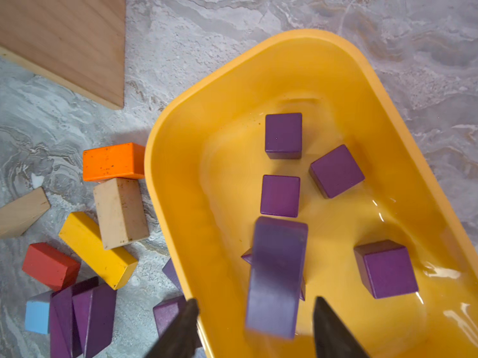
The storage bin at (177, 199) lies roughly 0.107 m from the fingertips.
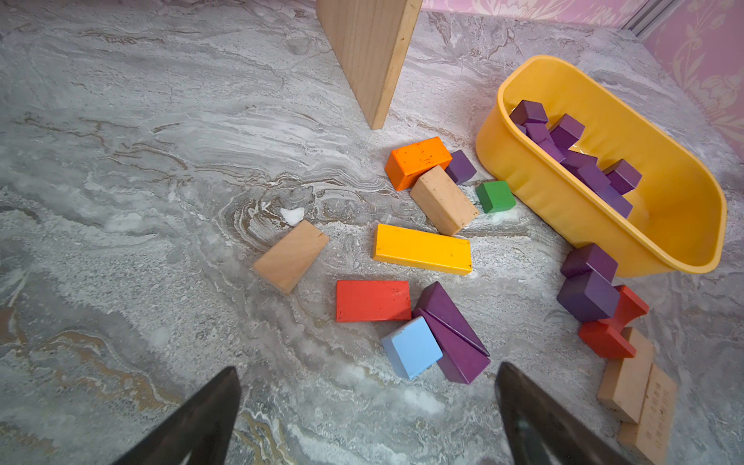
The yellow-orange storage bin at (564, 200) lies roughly 0.260 m from the fingertips.
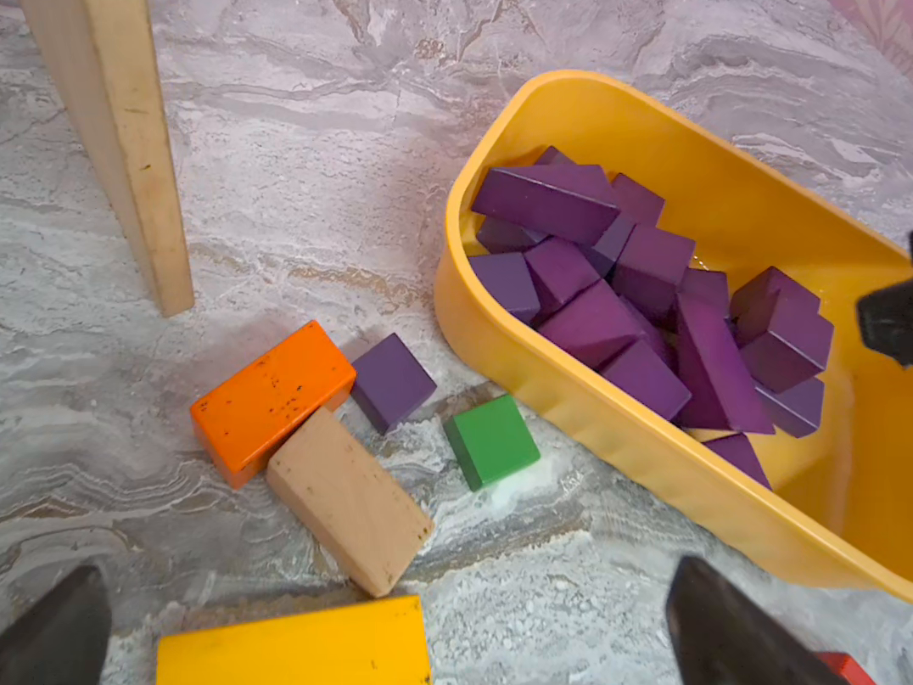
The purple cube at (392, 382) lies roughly 0.153 m from the fingertips.
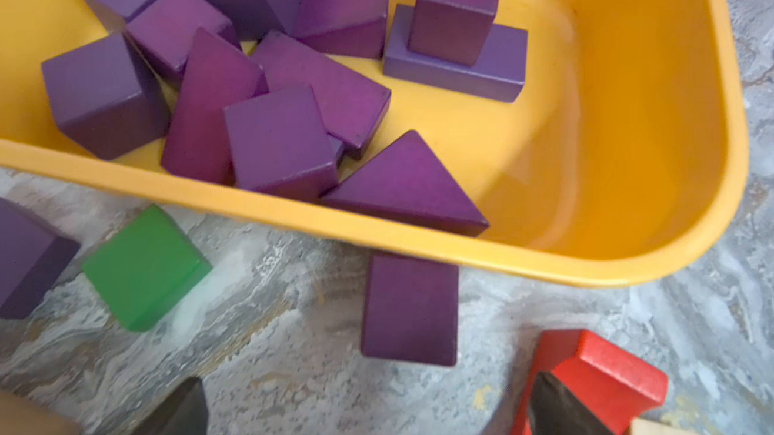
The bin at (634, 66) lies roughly 0.145 m from the fingertips.
